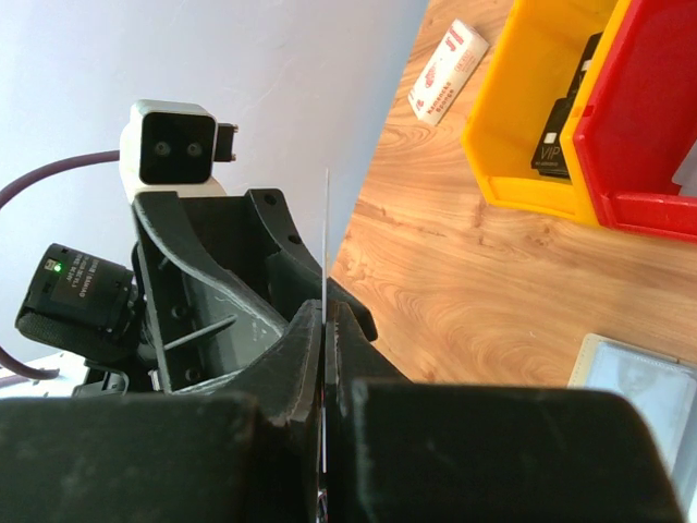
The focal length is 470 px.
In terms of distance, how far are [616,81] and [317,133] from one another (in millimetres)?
548

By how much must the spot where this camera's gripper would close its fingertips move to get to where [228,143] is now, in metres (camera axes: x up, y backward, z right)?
(0.087, -0.123, -0.057)

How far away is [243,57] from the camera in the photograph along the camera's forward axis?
0.71 metres

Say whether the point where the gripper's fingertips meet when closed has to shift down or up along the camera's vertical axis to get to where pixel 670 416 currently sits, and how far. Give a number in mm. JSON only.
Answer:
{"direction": "down", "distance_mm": 65}

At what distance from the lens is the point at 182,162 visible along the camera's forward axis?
0.26 metres

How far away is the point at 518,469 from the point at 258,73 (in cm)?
76.9

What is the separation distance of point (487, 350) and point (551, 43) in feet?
0.85

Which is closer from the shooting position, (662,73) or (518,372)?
(662,73)

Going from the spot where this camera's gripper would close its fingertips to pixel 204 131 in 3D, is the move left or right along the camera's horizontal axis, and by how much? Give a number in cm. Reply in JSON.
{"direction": "left", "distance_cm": 6.6}

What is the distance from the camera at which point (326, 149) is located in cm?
78.0

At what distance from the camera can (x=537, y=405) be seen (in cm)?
3.5

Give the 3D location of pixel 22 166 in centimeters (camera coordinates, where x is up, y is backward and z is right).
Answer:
(13.8, -64.3, -47.1)

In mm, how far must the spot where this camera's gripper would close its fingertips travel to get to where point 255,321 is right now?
35

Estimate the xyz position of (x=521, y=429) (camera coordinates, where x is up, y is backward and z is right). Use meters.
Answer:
(-0.012, -0.033, 0.012)

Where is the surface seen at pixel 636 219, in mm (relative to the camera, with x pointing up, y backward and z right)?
(24, -279, 167)

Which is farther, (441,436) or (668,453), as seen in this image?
(668,453)

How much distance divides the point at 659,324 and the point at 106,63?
722mm

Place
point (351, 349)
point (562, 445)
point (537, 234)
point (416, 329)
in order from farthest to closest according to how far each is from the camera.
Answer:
point (416, 329) > point (537, 234) > point (351, 349) > point (562, 445)

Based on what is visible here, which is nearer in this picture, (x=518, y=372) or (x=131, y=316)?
(x=131, y=316)

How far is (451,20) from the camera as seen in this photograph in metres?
0.65

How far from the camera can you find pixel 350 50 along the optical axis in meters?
0.76

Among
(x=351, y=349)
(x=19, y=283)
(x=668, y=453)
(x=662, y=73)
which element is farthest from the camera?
(x=19, y=283)

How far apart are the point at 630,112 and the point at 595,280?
11.4cm

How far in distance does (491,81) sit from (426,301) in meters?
0.23

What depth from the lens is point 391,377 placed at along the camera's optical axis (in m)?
0.09

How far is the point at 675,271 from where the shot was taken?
28.6 cm

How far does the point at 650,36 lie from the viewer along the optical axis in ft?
0.90
